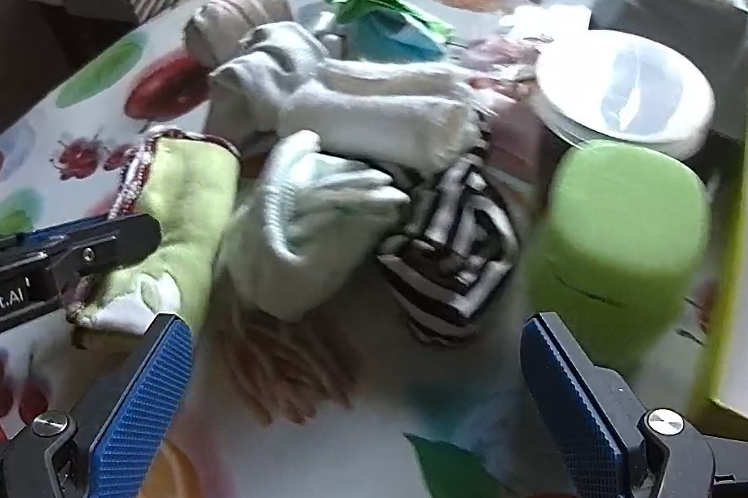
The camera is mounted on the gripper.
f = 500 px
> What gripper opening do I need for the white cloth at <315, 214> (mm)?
47 mm.
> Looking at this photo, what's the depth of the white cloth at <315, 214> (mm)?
176 mm.
